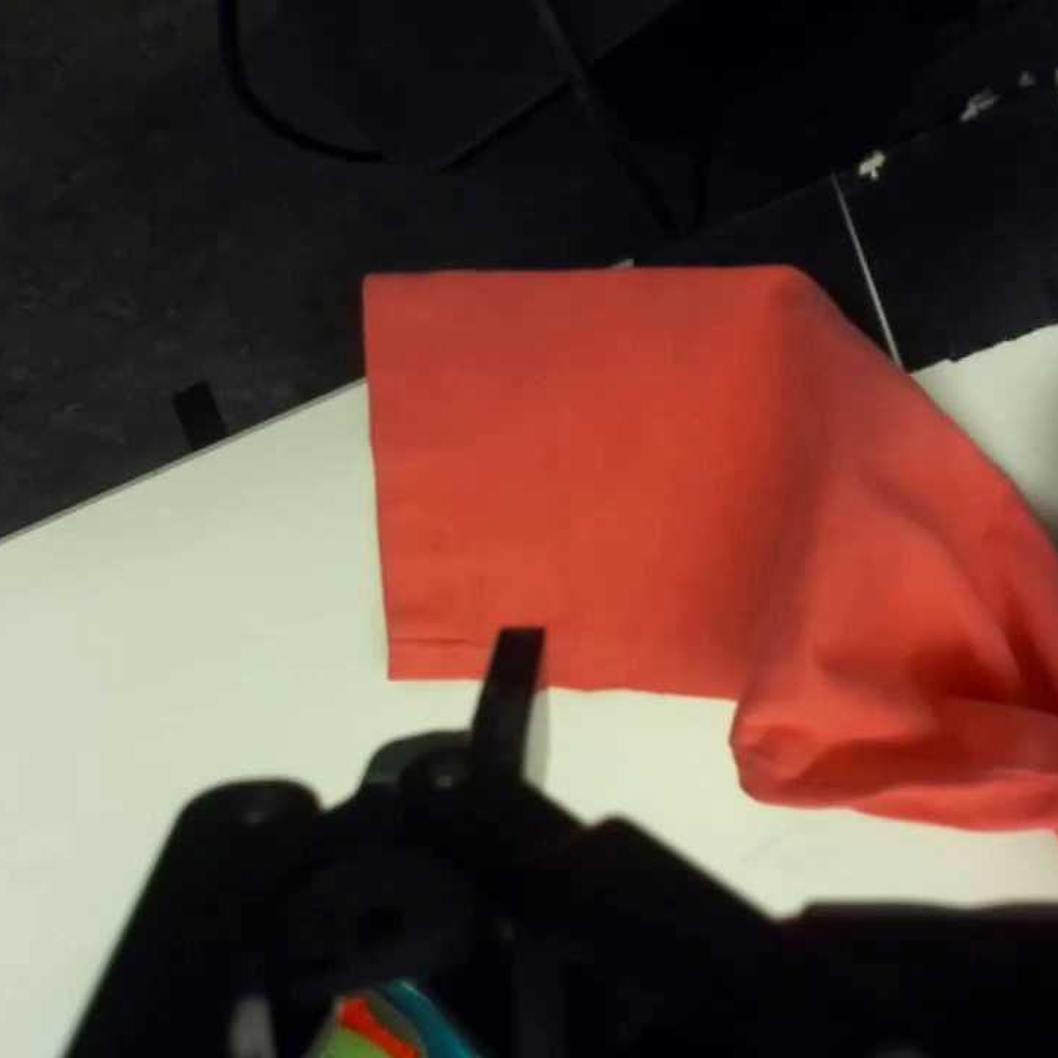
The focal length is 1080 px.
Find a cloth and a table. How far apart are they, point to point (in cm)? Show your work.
Cloth: at (572, 478), depth: about 27.3 cm
Table: at (44, 631), depth: about 32.3 cm
Gap in the image plane: about 16.6 cm
Depth gap = 32.3 - 27.3 = 5.0 cm
Total distance = sqrt(gap in the image plane^2 + depth gap^2) = sqrt(16.6^2 + 5.0^2) = 17.3 cm
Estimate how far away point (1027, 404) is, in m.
0.245
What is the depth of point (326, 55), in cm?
28.6
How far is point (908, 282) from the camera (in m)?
0.241
